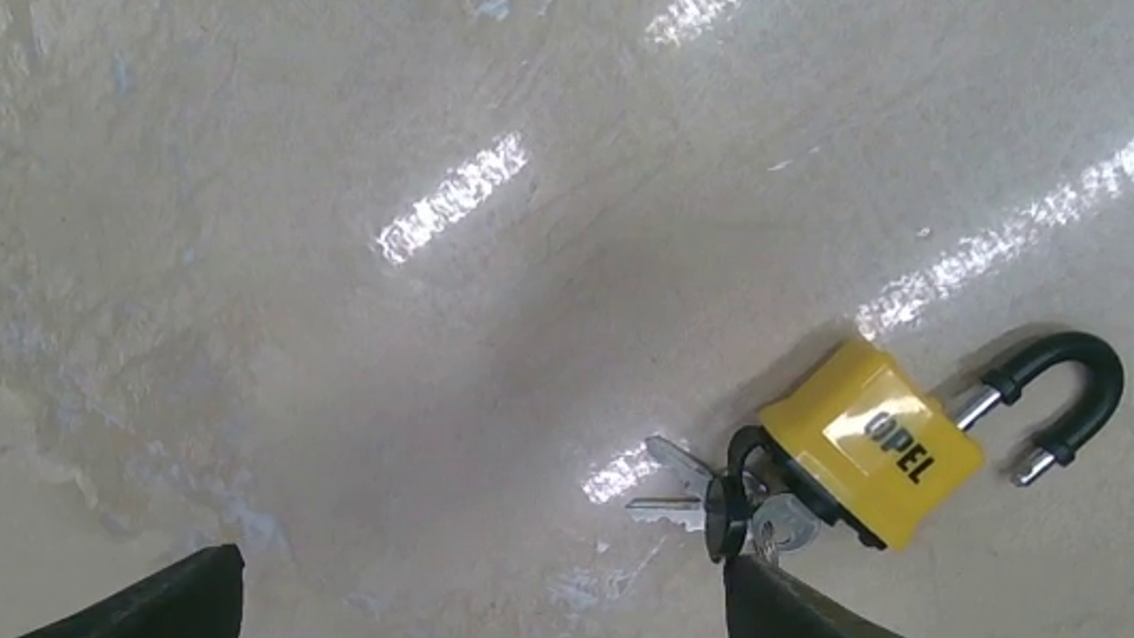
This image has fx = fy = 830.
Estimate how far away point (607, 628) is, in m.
0.268
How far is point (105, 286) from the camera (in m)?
0.255
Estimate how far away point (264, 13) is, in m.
0.222
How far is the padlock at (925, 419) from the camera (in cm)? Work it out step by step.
Actual size ~ 8.6 cm
Endpoints: (789, 486), (1094, 336)
Size in the image = sqrt((1094 - 789)**2 + (486 - 336)**2) = 340 px
Distance = focal length * actual size / size in the image = 830 * 8.6 / 340 = 21.0 cm
